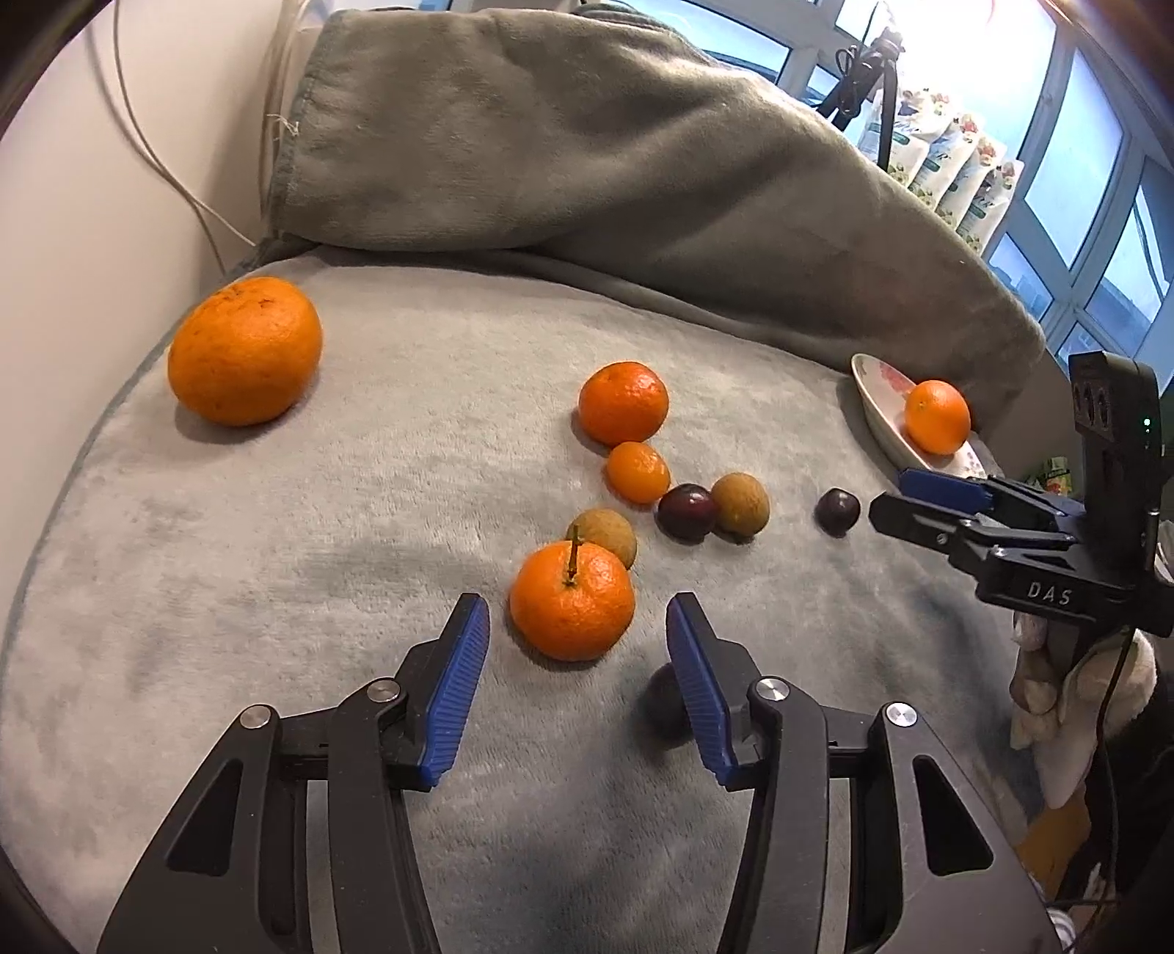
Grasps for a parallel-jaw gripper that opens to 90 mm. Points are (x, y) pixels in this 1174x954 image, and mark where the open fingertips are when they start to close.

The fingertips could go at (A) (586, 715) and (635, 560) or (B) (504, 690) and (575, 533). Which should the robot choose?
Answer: B

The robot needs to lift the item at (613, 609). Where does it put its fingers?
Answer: [[488, 564], [647, 658]]

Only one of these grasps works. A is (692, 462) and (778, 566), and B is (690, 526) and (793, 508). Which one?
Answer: A

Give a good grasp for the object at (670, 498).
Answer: [[591, 459], [774, 530]]

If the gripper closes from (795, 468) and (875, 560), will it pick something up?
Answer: Yes

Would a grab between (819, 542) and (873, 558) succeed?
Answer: No

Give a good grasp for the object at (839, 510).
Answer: [[805, 518], [862, 513]]

